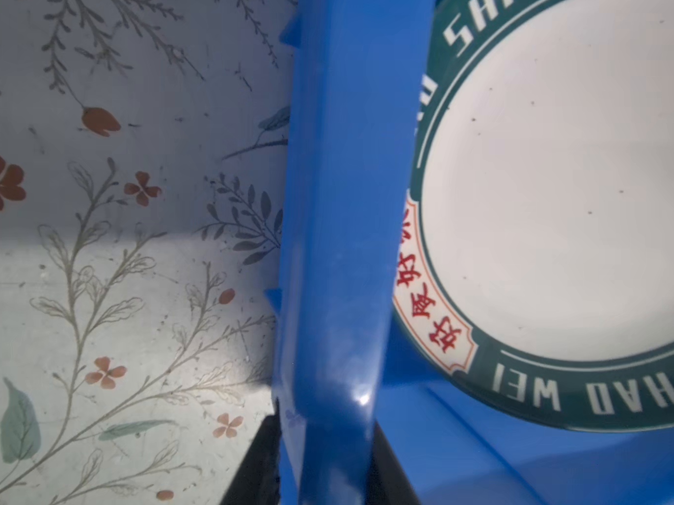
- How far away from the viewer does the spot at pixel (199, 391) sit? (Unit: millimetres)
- 157 mm
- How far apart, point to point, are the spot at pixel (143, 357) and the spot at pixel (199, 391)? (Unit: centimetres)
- 3.0 cm
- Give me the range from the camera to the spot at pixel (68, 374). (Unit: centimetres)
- 13.2 cm
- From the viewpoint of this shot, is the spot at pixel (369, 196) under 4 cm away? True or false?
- false
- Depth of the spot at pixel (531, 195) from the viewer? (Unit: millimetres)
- 149 mm
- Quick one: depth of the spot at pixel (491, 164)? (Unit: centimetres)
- 14.6 cm
